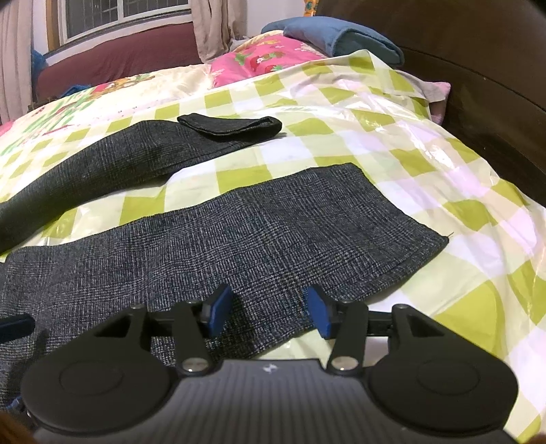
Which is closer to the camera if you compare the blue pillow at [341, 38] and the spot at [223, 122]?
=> the spot at [223, 122]
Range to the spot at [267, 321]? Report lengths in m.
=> about 0.148 metres
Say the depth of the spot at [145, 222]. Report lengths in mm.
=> about 214 millimetres
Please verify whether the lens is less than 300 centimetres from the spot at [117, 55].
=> yes
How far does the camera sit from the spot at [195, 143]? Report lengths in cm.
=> about 29.8 centimetres
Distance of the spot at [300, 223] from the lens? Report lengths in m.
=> about 0.206 metres
